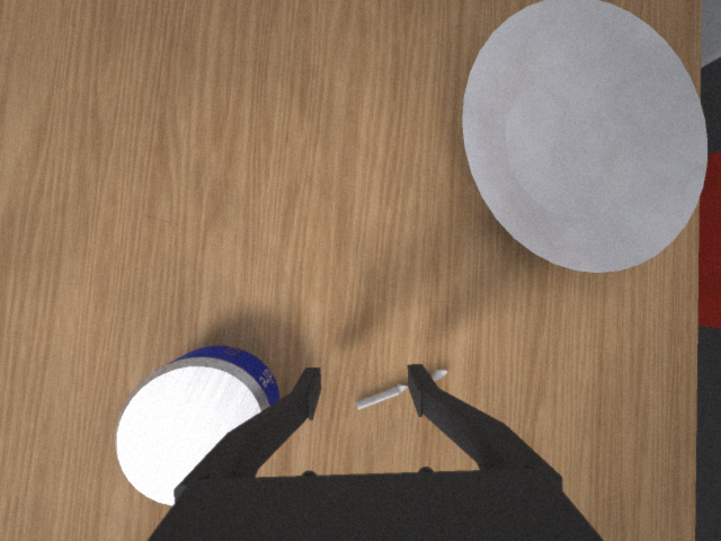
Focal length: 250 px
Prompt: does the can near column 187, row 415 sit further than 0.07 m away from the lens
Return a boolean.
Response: true

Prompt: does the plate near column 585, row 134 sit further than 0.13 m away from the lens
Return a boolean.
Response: true

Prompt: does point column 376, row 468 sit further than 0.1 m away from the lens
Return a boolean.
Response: true

